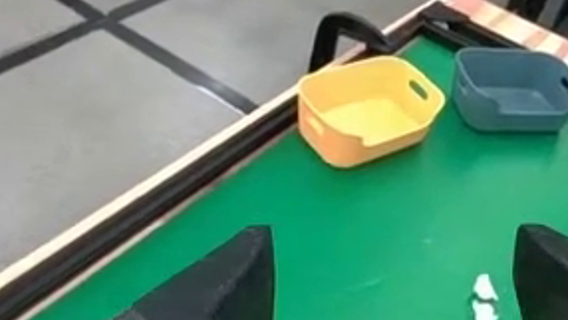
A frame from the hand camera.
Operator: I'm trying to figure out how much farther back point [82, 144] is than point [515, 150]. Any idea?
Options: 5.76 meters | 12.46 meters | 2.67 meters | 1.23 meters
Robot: 1.23 meters
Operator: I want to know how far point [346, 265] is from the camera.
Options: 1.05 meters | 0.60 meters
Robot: 0.60 meters
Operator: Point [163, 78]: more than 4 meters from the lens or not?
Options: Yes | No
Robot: No
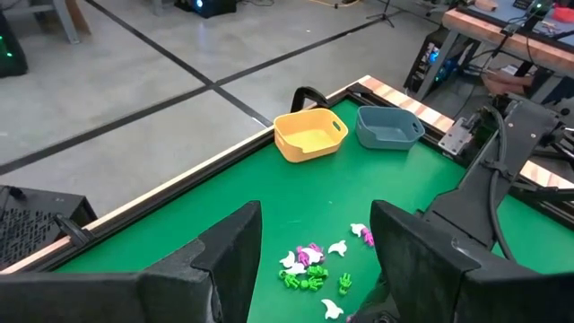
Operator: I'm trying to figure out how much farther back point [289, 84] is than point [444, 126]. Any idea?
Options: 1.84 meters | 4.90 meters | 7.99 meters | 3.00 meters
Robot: 1.84 meters
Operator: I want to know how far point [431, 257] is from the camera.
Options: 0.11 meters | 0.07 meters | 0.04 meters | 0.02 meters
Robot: 0.07 meters
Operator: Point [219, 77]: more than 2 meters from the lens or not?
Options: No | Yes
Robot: Yes
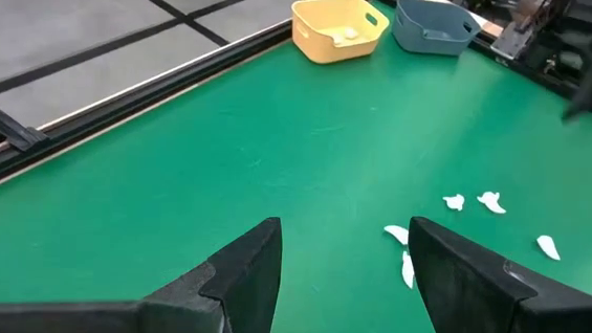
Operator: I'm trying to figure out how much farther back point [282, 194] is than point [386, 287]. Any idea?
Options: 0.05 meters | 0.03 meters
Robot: 0.05 meters
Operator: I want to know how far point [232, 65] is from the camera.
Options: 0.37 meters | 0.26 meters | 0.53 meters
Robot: 0.53 meters
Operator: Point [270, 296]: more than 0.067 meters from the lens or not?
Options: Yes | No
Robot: Yes
